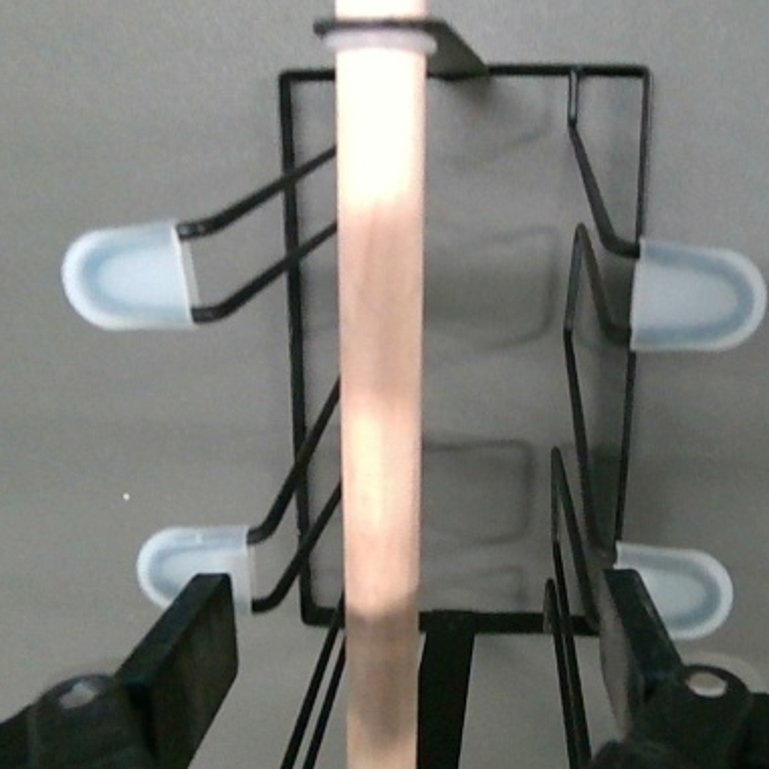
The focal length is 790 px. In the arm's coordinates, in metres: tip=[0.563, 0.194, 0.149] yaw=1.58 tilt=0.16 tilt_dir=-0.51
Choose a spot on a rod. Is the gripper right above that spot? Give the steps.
Rod: pixel (384, 251)
Where the gripper would land: (419, 635)
Error right in the picture ~ 0.001 m
Error up in the picture ~ 0.084 m
Picture right, in the arm's axes = (cos(yaw), sin(yaw)) = (cos(1.58), sin(1.58)) = (-0.009, 1.000)
Picture up, in the arm's axes = (-sin(yaw), cos(yaw)) = (-1.000, -0.009)
Move = error right * picture right + error up * picture up = 0.001 * (-0.009, 1.000) + 0.084 * (-1.000, -0.009) = (-0.084, 0.000) m
Target = tip + move = (0.563, 0.194) + (-0.084, 0.000) = (0.479, 0.194) m
Length of the move = sqrt((-0.084)**2 + 0.000**2) = 0.084 m
Lined up (within 0.02 m)? 0.084 >= 0.02, so no
